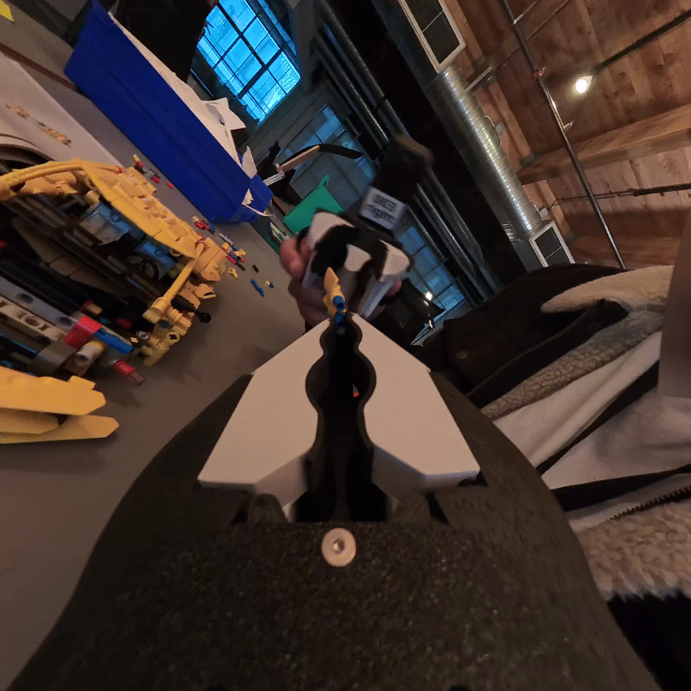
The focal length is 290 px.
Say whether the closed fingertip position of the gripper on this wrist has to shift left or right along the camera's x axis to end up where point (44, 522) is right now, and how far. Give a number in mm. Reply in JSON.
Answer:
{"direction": "left", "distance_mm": 110}

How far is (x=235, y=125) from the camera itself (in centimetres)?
59.6

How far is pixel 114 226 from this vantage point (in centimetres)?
19.8

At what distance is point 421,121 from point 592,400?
5591mm

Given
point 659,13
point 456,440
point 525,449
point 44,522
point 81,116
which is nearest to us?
point 456,440

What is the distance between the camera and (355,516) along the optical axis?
0.217 meters

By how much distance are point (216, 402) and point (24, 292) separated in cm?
12.0

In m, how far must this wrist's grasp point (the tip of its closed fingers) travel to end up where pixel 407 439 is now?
0.089

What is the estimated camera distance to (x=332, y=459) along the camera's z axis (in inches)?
9.83

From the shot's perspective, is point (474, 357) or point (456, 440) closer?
point (456, 440)

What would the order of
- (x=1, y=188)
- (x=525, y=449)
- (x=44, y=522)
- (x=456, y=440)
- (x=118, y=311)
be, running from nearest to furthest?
(x=456, y=440), (x=44, y=522), (x=1, y=188), (x=118, y=311), (x=525, y=449)

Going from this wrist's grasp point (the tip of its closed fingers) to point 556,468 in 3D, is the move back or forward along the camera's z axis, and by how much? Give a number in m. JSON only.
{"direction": "forward", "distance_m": 0.085}

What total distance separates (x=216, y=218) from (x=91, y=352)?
1.436 ft

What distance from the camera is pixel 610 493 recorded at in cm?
20.1

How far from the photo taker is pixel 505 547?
53 millimetres

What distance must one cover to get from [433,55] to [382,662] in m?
3.981

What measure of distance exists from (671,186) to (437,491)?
13.624ft

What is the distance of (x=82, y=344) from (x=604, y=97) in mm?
4114

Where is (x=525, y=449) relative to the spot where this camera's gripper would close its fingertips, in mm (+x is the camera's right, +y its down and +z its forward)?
(162, 108, 108)

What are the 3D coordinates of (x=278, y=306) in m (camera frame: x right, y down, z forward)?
(-0.113, -0.066, 0.491)

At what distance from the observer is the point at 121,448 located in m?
0.144

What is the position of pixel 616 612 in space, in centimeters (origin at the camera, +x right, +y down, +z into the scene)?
(14.8, 14.6, 15.8)

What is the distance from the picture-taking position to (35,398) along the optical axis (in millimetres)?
103

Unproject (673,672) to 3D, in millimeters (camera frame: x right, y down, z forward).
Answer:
(159, 159, 141)

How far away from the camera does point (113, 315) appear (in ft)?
0.576

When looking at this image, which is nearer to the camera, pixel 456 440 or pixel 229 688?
pixel 229 688

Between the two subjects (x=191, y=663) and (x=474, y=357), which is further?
(x=474, y=357)
